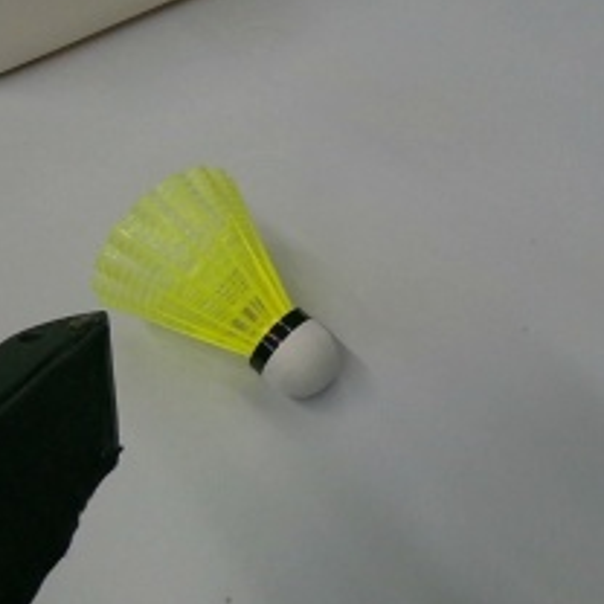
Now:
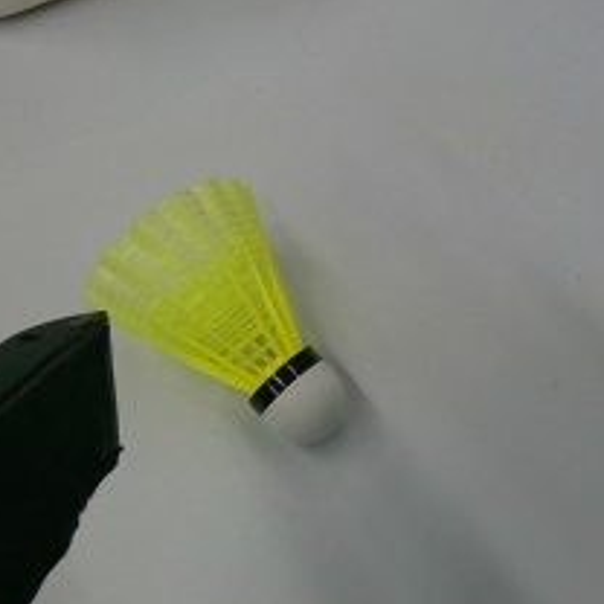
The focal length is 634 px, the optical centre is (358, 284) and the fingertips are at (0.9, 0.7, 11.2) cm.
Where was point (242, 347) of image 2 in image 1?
[239, 308]
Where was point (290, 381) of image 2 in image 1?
[285, 336]
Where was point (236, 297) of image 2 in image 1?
[231, 264]
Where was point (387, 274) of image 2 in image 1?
[363, 253]
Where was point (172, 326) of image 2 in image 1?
[174, 295]
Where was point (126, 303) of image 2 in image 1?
[131, 278]
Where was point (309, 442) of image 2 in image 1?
[306, 395]
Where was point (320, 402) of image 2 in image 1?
[315, 353]
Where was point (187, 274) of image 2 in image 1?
[186, 245]
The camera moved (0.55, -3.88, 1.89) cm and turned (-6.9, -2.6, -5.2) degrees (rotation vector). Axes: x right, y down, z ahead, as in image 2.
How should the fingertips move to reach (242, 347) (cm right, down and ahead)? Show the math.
In image 1: (239, 308)
Lens distortion: small
Without the rotation = (239, 308) rotated by (6.9, 2.6, 5.2) degrees = (270, 222)
Parallax in y = 222 - 347 = -125 px
Pixels from centre = 222 - 284 = -62 px
Depth = (focal length * move down - pixels from centre * move ahead) / parallax = (634 * (-3.88) - (-62) * 1.89) / (-125) = (-2459.92 - (-117.18)) / (-125) = -2342.74 / (-125) = 18.7 cm
Right of the camera = (x - centre x) * depth / focal length = (242 - 358) * 18.7 / 634 = -3.4 cm
Down from the camera = (y - centre y) * depth / focal length = (347 - 284) * 18.7 / 634 = 1.9 cm
From the fingertips = (right, down, depth) - fingertips = (-3.4, 1.9, 18.7) - (0.9, 0.7, 11.2) = (-4.3, 1.2, 7.5) cm
Between the fingers? no
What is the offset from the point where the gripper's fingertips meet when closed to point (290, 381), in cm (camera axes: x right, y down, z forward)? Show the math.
In image 1: (285, 336)
Lens distortion: small
Without the rotation = (285, 336) rotated by (6.9, 2.6, 5.2) degrees = (313, 254)
Parallax in y = 254 - 381 = -127 px
Pixels from centre = 254 - 284 = -30 px
Depth = (focal length * move down - pixels from centre * move ahead) / parallax = (634 * (-3.88) - (-30) * 1.89) / (-127) = (-2459.92 - (-56.7)) / (-127) = -2403.22 / (-127) = 18.9 cm
Right of the camera = (x - centre x) * depth / focal length = (290 - 358) * 18.9 / 634 = -2.0 cm
Down from the camera = (y - centre y) * depth / focal length = (381 - 284) * 18.9 / 634 = 2.9 cm
From the fingertips = (right, down, depth) - fingertips = (-2.0, 2.9, 18.9) - (0.9, 0.7, 11.2) = (-2.9, 2.2, 7.7) cm
Between the fingers? no
